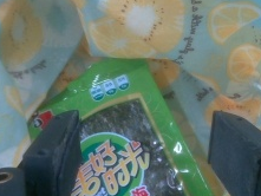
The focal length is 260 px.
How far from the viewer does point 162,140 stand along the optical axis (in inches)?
6.39

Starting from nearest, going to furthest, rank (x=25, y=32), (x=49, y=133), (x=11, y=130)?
(x=49, y=133), (x=11, y=130), (x=25, y=32)

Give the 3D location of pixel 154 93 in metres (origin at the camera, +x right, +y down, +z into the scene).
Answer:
(0.016, -0.003, 0.174)

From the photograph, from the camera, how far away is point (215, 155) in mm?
100

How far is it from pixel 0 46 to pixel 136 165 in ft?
0.36

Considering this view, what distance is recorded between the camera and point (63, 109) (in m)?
0.18

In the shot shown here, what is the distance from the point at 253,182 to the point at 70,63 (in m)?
0.15

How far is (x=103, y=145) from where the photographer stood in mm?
167

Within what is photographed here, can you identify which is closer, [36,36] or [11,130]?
[11,130]

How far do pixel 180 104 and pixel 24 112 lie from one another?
110 mm

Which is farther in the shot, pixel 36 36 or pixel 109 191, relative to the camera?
pixel 36 36

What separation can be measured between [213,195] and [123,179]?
0.05m

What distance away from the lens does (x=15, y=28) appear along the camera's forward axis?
0.17 m

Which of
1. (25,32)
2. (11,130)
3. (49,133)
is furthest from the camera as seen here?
(25,32)

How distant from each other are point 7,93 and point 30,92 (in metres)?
0.03

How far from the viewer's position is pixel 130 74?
0.598 feet

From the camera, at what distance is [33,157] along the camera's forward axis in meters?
0.07

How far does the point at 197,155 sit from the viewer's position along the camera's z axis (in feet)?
0.57

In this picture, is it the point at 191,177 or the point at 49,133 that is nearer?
the point at 49,133

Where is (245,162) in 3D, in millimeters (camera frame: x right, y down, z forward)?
(35, 20, 79)

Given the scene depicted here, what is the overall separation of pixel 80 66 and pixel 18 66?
4.5 cm

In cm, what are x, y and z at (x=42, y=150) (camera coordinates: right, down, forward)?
(-2.4, 1.4, 6.9)

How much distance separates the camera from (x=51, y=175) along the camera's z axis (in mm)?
66
